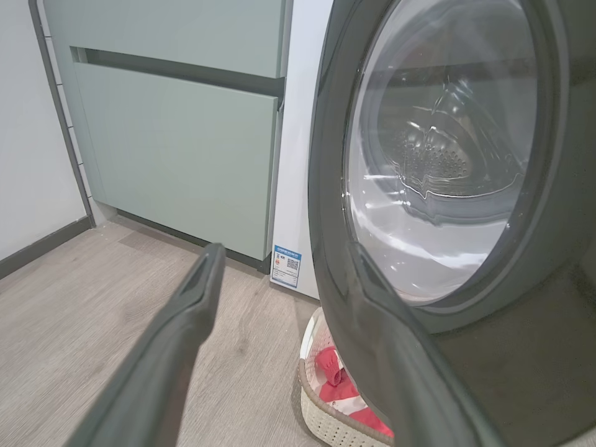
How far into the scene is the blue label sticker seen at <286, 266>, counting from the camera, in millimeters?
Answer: The camera is 729 millimeters from the blue label sticker seen at <286, 266>.
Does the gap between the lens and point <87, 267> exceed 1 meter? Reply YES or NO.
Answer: NO
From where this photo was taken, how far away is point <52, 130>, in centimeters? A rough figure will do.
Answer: Roughly 74 centimeters.
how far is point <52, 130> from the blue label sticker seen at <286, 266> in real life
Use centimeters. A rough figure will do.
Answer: Approximately 68 centimeters.
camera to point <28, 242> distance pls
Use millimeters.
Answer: The camera is 785 millimeters from point <28, 242>.
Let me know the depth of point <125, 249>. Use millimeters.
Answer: It's 887 millimeters away.
